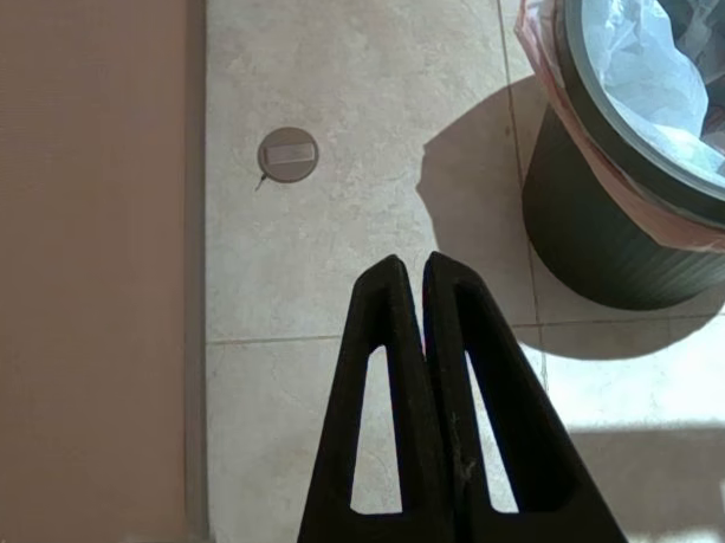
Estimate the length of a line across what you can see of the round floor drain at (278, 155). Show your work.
Real size ≈ 5.8 cm
Endpoints: (258, 155), (317, 155)
Size in the image = 317 - 258 = 59 px
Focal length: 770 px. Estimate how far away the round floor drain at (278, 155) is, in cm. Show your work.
Depth = focal length · real size / size in the image = 770 · 5.8 / 59 = 75.7 cm
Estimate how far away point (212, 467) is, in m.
0.662
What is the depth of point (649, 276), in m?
0.594
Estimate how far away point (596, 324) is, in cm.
68.2
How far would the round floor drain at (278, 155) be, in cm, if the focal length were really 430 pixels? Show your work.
Depth = focal length · real size / size in the image = 430 · 5.8 / 59 = 42.3 cm
